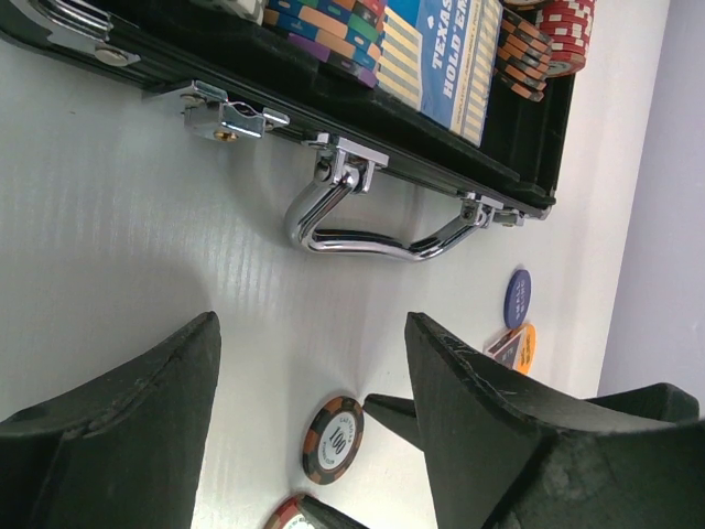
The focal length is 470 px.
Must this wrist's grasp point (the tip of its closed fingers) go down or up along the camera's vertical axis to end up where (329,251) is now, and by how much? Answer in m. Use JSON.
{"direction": "up", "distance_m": 0.023}

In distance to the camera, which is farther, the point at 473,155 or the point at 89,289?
the point at 473,155

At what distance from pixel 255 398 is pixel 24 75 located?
0.122 m

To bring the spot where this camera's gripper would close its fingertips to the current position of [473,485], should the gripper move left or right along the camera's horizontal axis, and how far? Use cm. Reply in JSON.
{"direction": "right", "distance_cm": 3.5}

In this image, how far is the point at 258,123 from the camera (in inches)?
4.37

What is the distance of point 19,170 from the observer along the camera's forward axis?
0.102m

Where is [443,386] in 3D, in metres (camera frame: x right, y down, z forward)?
(0.020, 0.027, 0.108)

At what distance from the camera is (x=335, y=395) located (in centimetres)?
21.2

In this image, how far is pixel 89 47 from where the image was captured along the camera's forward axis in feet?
0.276

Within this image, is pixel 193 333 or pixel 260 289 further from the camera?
pixel 260 289

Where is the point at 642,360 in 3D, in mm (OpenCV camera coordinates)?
(446, 149, 760)

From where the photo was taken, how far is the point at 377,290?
0.742ft

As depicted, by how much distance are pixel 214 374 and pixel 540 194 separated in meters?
0.198

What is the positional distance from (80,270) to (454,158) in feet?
0.441

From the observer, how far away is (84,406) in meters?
0.074

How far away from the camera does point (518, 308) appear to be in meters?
0.386

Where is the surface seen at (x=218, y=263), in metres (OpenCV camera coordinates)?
(-0.043, 0.000, 0.150)

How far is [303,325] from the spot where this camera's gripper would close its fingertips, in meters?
0.040

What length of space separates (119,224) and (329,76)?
68mm

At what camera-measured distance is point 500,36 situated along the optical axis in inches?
9.03

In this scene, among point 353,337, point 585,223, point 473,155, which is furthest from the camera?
point 585,223

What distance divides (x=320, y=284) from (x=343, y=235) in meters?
0.022

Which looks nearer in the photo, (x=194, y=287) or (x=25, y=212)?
(x=25, y=212)

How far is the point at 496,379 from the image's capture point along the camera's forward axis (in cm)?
9.3

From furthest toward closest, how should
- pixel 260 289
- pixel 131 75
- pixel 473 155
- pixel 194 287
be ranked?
pixel 473 155
pixel 260 289
pixel 194 287
pixel 131 75

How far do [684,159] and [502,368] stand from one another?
818mm

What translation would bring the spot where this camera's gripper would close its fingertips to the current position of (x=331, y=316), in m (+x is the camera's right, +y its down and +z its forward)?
(0.003, 0.004, 0.052)
